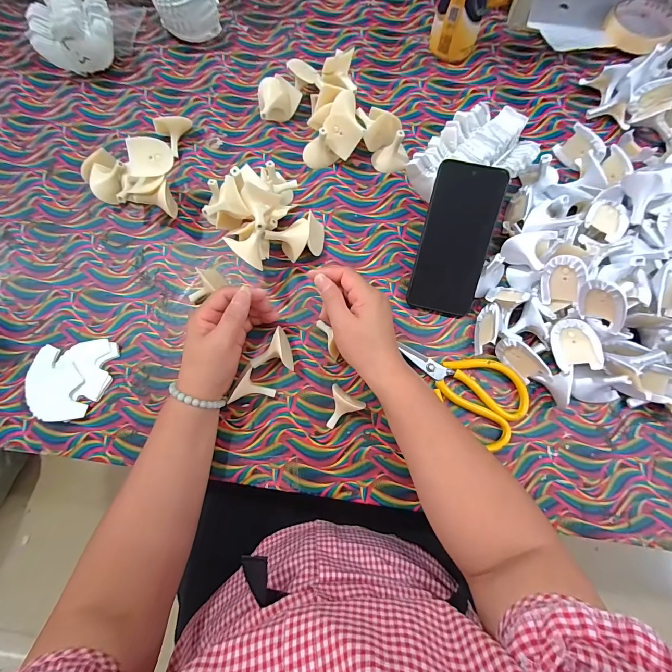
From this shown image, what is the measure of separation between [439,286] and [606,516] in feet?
1.009

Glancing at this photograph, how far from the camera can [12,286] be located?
17.81 inches

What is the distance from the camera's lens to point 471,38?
1.614 ft

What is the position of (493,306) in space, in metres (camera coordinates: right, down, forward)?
(0.181, -0.034, 0.397)

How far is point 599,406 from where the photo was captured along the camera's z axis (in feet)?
1.308

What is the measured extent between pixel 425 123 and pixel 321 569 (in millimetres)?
581

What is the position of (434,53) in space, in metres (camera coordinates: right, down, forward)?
(0.148, -0.425, 0.521)

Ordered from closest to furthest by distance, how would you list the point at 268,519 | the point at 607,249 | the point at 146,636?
the point at 146,636 < the point at 607,249 < the point at 268,519

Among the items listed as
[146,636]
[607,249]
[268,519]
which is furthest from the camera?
[268,519]

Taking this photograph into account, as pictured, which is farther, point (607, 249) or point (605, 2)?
point (605, 2)

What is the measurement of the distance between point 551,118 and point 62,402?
0.743m

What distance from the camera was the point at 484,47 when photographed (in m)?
0.524

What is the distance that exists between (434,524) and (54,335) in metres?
0.498

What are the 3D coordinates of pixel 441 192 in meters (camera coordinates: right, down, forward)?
(0.120, -0.163, 0.393)

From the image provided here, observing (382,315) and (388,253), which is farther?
(388,253)

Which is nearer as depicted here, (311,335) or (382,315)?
(382,315)

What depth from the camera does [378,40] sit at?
0.536 meters

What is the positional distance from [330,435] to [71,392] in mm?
309

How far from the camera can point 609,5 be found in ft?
1.657

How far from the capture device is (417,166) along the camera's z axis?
41.7 cm

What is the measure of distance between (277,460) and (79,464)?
1121 millimetres

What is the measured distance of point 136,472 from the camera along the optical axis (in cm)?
34.0

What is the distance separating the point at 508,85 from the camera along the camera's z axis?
50.8 centimetres
